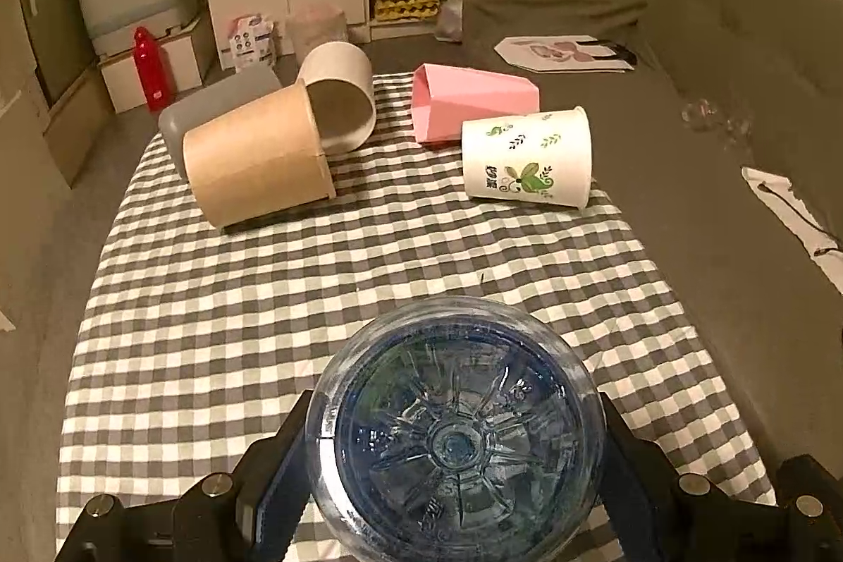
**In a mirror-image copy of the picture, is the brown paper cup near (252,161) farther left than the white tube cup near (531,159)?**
no

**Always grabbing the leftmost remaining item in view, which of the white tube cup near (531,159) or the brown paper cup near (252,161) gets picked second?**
the white tube cup

